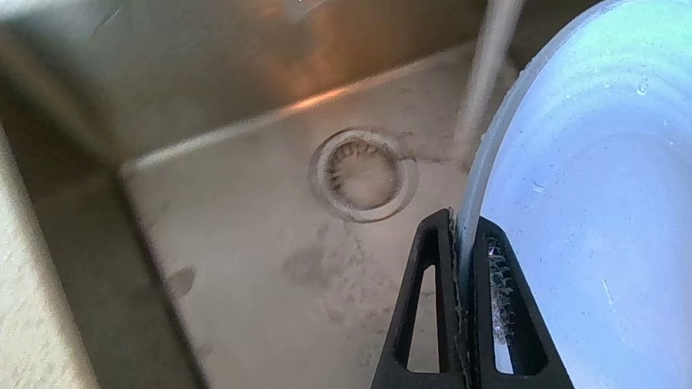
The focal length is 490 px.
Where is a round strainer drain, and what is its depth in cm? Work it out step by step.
Position in the image: (362, 166)
Edge pixels: (328, 139), (399, 209)
Size in pixels = sqrt((399 - 328)^2 + (209 - 139)^2) = 100 px
True size: about 11.0 cm
Distance = focal length * true size / size in pixels = 490 * 11.0 / 100 = 53.9 cm
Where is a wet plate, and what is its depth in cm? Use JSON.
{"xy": [647, 177], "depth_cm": 20.4}
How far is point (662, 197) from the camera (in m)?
0.21
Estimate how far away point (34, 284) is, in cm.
25.5
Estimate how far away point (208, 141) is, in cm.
50.3
